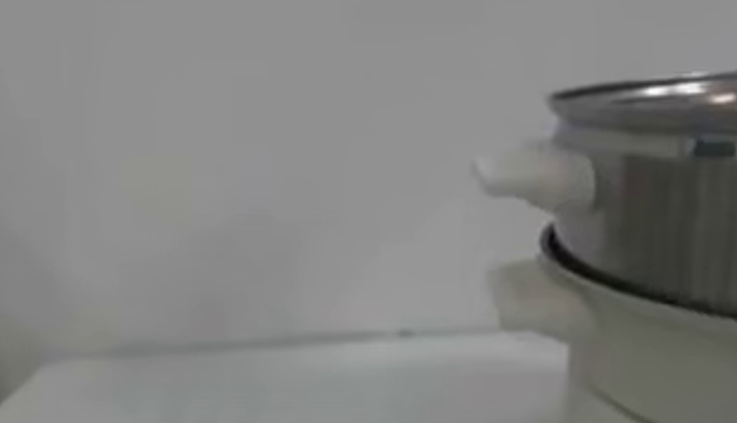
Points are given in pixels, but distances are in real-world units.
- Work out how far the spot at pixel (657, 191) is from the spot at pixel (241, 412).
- Somewhere around 367 mm.
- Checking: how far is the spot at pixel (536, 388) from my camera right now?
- Roughly 575 mm from the viewpoint.
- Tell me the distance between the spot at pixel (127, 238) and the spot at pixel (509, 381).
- roughly 352 mm
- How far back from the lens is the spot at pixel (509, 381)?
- 588 mm from the camera.
